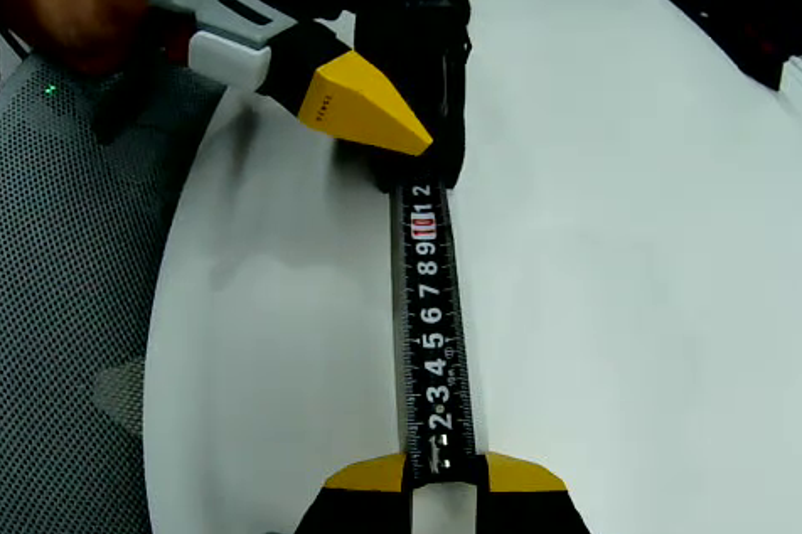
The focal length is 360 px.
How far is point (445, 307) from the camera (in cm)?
12.6
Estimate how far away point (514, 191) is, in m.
0.174
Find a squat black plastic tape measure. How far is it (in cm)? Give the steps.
Pixel: (432, 361)
Opposite edges: (398, 336), (462, 329)
Apparent span = sqrt((462 - 398)^2 + (336 - 329)^2) = 64 px
True span: about 2.2 cm
Depth = focal length * true span / apparent span = 360 * 2.2 / 64 = 12.4 cm
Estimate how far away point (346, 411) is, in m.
0.134
